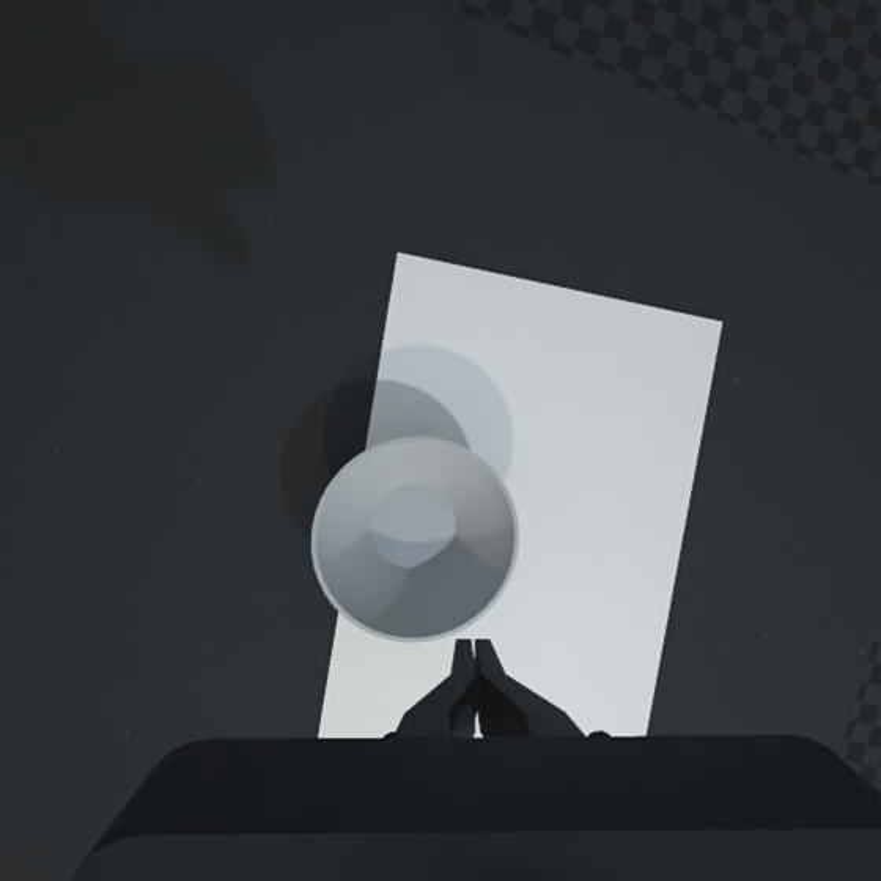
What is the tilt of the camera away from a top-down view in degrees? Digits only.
8
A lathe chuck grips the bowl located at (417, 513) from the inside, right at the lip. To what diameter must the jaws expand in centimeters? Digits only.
11.1
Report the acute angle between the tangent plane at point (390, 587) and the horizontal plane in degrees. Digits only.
47
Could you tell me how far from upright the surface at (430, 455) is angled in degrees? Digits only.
36
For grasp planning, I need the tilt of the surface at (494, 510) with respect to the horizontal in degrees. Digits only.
55
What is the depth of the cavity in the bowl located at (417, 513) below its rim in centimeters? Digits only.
3.7
